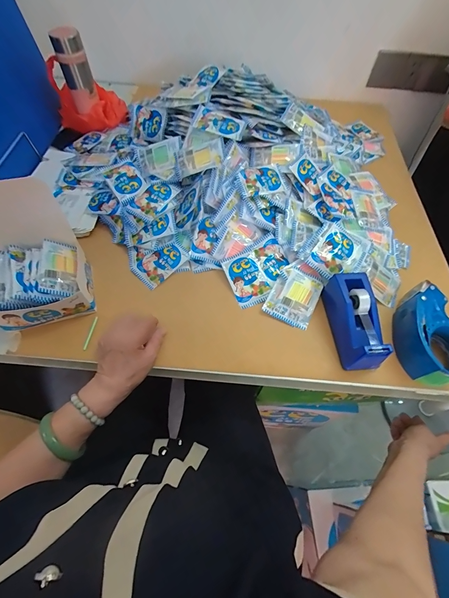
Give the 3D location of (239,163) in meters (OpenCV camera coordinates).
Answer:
(0.031, -0.271, 0.568)

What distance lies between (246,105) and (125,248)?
40.0 cm

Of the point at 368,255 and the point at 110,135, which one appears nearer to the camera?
the point at 368,255

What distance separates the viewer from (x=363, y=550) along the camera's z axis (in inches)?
12.25

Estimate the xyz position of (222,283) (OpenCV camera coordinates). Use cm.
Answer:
(-0.3, -2.9, 53.0)

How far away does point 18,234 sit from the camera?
1.563ft

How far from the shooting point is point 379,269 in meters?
0.53

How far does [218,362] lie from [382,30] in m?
1.29

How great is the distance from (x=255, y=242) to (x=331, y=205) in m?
0.17

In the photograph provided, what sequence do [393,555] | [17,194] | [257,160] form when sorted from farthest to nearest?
[257,160] → [17,194] → [393,555]

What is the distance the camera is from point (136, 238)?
1.810 feet

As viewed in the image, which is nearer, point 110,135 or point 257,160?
point 257,160

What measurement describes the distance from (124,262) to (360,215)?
0.48 metres

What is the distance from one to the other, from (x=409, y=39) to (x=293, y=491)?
59.87 inches

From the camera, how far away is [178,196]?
57.4cm

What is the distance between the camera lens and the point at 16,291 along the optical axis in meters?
0.41

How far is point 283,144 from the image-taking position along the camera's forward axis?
1.922 ft

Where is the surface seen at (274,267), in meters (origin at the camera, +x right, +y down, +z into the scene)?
(0.095, -0.060, 0.538)

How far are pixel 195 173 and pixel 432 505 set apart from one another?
97.3cm

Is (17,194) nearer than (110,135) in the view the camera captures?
Yes

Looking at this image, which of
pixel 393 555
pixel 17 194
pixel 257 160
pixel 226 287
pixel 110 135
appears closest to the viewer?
pixel 393 555

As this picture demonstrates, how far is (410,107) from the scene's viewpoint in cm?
92.1

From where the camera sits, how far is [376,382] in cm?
45.7
